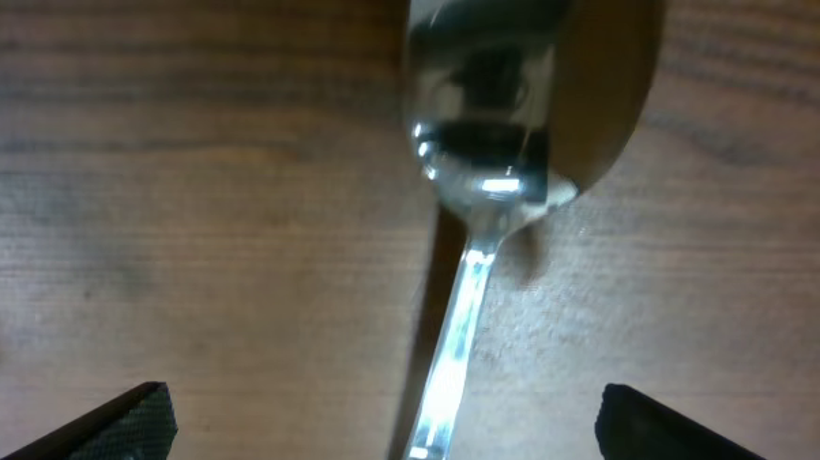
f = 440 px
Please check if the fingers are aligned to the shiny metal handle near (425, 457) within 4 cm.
No.
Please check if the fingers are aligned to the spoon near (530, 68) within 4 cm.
No.
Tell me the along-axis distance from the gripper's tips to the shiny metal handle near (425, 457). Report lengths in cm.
Approximately 3.0 cm.
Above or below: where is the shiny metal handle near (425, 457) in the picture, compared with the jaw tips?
Below.
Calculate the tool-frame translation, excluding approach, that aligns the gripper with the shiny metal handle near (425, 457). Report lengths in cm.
Right by 1.5 cm / down by 5.2 cm.
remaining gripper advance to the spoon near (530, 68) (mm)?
Approximately 16 mm.
